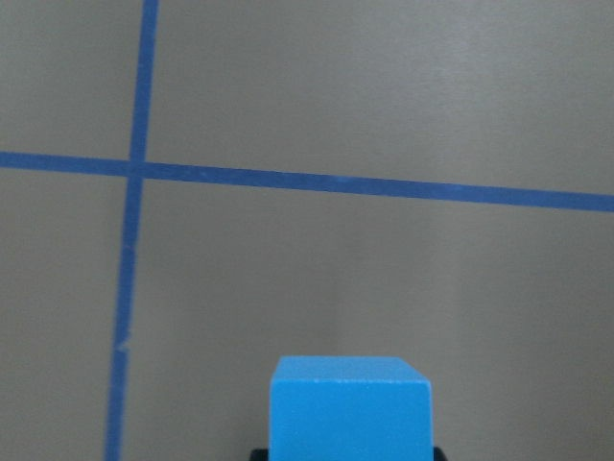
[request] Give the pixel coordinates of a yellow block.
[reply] The camera can't see the yellow block from here.
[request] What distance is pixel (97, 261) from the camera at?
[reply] Depth: 26.3 cm.
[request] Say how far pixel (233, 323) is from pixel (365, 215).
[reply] Approximately 9.9 cm.
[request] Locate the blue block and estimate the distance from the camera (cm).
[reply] (351, 403), 13.9 cm
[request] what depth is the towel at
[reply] I don't see the towel anywhere in the frame.
